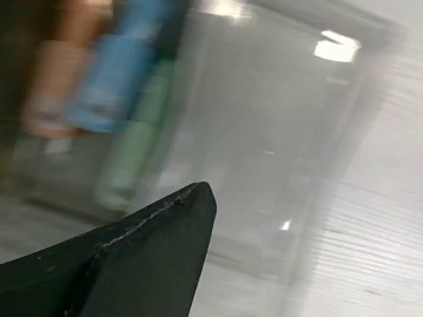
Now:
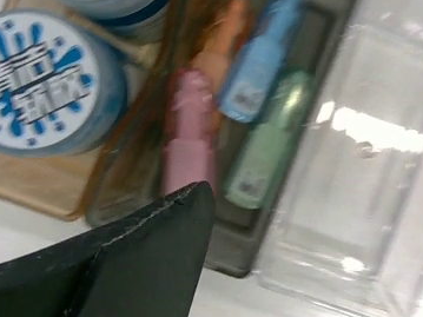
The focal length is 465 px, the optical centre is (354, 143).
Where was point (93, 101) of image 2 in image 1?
out of view
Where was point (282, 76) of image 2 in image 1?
[150, 64]
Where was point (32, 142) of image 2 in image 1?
out of view
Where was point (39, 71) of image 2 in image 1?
out of view
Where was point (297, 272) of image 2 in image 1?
hidden
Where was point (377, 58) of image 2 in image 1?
[266, 39]
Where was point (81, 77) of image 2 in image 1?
out of view
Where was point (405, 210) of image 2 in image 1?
[301, 206]
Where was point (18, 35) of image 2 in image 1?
out of view
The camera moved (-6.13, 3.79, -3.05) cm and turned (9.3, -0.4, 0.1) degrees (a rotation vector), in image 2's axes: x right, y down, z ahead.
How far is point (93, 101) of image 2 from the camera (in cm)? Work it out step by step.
In image 1: out of view, so can't triangulate
Depth ≈ 19.9 cm
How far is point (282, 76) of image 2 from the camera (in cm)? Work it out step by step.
In image 1: (150, 64)
Lens distortion: small
With the camera's turn undone = (150, 64) rotated by (-9.3, 0.4, -0.1) degrees = (157, 141)
Disparity in x = 157 - 282 = -125 px
Pixels from centre = 157 - 354 = -197 px
Depth = (focal length · move right - pixels from centre · move ahead) / disparity = (465 · (-6.13) - (-197) · (-3.05)) / (-125) = (-2850.45 - 600.85) / (-125) = -3451.3 / (-125) = 27.6 cm
